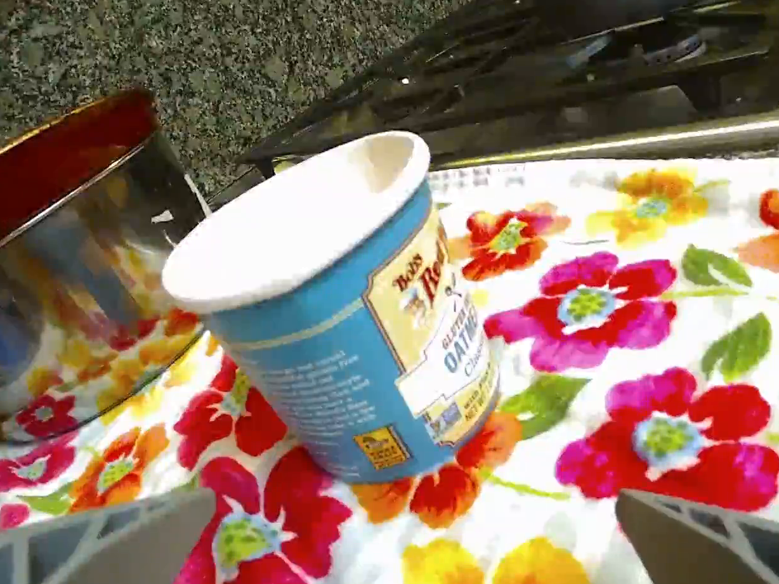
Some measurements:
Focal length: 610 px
To grab the stove at (754,65) from the side while staying clear of the cup at (326,283), approach from its left or right side, camera's view? Right
To stop the cup at (326,283) from being pushed sideways into the stove at (754,65), which side of the cup at (326,283) should a stopper go on, right or left, as the camera sees it? Right
Using screen coordinates where y increases downward, is the dy needed to move a cursor from the cup at (326,283) to the stove at (754,65) positive or negative? Negative
